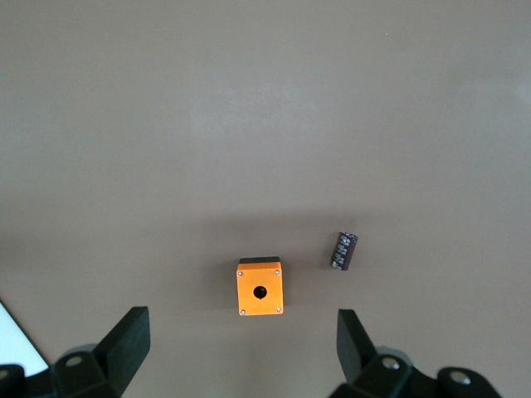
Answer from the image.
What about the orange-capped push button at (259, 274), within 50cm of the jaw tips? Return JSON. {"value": true}
